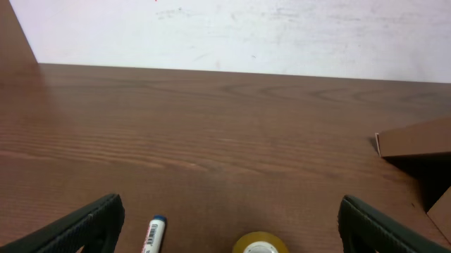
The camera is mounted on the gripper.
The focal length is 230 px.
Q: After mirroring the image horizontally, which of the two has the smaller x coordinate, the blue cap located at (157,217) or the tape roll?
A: the tape roll
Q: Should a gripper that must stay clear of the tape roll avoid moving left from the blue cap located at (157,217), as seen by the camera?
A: no
